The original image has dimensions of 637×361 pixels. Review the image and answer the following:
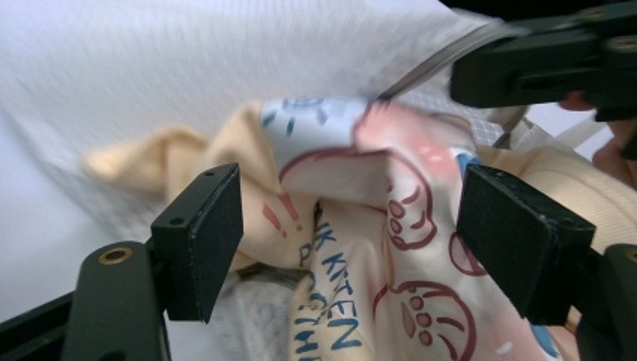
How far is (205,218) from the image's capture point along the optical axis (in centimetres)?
7.4

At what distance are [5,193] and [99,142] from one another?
44 millimetres

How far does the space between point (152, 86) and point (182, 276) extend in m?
0.168

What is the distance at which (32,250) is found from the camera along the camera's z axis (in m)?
0.137

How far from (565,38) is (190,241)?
0.433 feet

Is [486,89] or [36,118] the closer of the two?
[486,89]

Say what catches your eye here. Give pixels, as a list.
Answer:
- printed cloth (361,196)

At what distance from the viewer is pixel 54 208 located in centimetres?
14.7

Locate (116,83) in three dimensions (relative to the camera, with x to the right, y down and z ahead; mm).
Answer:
(-120, -58, 192)

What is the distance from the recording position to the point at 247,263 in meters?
0.154

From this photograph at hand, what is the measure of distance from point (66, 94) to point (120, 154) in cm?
5.5

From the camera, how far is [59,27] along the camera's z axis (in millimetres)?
202

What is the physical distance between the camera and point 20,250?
136 millimetres

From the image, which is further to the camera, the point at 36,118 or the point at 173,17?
the point at 173,17

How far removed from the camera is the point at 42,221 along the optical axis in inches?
5.64

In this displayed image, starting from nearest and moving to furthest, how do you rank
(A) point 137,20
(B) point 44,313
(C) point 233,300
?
1. (B) point 44,313
2. (C) point 233,300
3. (A) point 137,20

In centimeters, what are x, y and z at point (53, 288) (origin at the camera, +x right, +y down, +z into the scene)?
(-10.9, 4.4, 13.3)

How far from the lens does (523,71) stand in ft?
0.366
